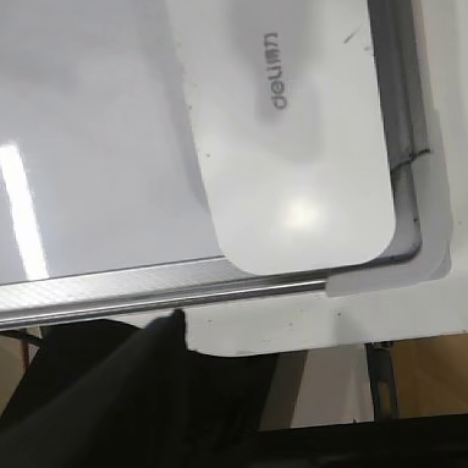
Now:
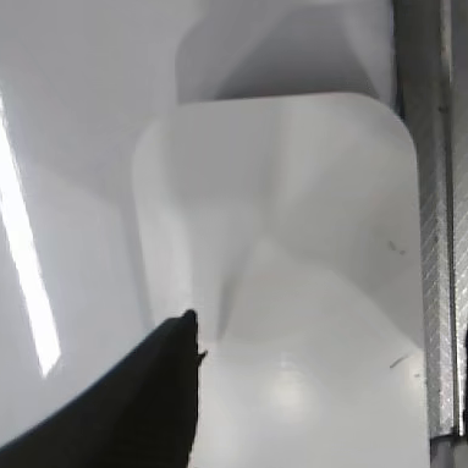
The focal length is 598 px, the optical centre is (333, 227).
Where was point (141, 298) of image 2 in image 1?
[159, 69]
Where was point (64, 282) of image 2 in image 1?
[100, 61]
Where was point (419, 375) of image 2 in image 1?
[368, 49]
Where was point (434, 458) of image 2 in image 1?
[398, 183]
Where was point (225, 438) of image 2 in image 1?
[226, 122]
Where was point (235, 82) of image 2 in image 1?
out of view
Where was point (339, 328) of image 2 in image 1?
[304, 13]
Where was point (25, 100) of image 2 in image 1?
out of view
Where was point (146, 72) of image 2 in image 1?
out of view
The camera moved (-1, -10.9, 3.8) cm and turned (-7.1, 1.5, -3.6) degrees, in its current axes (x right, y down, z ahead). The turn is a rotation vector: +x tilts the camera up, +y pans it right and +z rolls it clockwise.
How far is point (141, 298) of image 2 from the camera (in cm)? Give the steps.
Same point in image 1: (159, 69)
Lens distortion: small
Without the rotation = (159, 69) rotated by (7.1, -1.5, 3.6) degrees = (147, -27)
Parallax in y = -27 − 298 = -325 px
Pixels from centre = -27 − 227 = -254 px
Depth = (focal length × move down − pixels from centre × move ahead) ÷ parallax = (598 × (-10.9) − (-254) × 3.8) ÷ (-325) = (-6518.2 − (-965.2)) ÷ (-325) = -5553 ÷ (-325) = 17.1 cm
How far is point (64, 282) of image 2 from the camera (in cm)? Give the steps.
Same point in image 1: (100, 61)
Lens distortion: small
Without the rotation = (100, 61) rotated by (7.1, -1.5, 3.6) degrees = (85, -40)
Parallax in y = -40 − 282 = -322 px
Pixels from centre = -40 − 227 = -267 px
Depth = (focal length × move down − pixels from centre × move ahead) ÷ parallax = (598 × (-10.9) − (-267) × 3.8) ÷ (-322) = (-6518.2 − (-1014.6)) ÷ (-322) = -5503.6 ÷ (-322) = 17.1 cm
